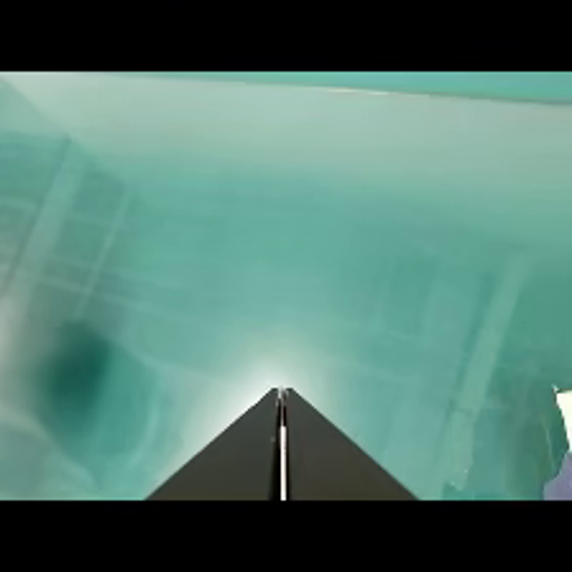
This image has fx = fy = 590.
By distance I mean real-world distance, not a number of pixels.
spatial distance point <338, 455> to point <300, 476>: 0.01 meters.
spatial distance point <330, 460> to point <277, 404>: 0.04 meters.
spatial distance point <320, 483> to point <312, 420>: 0.03 meters.
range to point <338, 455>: 0.12 meters.
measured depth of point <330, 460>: 0.12 meters.
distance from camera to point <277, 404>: 0.15 meters.
